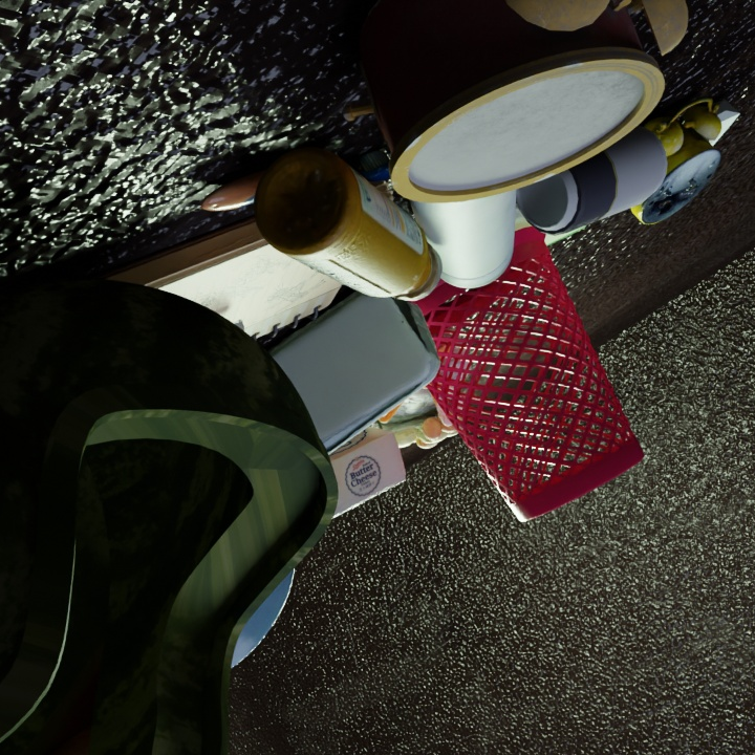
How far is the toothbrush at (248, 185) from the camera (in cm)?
51.3
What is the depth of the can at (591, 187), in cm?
73.2
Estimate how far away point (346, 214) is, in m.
0.510
